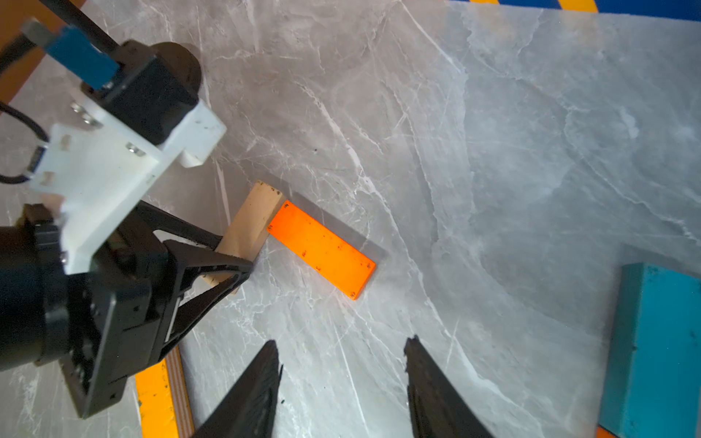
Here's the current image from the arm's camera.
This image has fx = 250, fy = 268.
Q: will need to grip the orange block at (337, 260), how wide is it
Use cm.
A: About 2.8 cm across.
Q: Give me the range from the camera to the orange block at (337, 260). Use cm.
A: Approximately 18.1 cm.
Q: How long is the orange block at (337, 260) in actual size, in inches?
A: Maybe 3.5 in.
